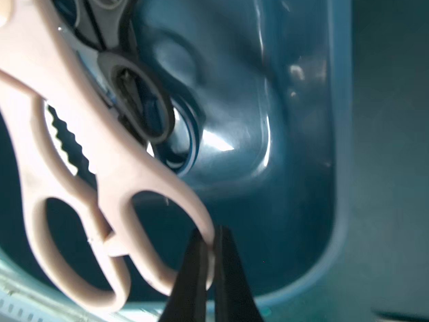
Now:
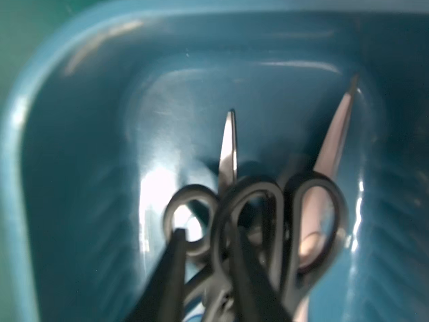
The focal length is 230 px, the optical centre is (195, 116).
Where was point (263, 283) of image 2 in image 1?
on the gripper
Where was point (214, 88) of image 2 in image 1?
out of view
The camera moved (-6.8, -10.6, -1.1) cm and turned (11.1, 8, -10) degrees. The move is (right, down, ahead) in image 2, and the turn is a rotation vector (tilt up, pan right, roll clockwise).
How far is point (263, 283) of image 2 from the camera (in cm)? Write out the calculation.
Same point in image 1: it moves with the camera, so can't triangulate
Depth ≈ 6.6 cm
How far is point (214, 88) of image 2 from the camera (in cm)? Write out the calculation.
Same point in image 1: out of view, so can't triangulate
Depth ≈ 12.9 cm
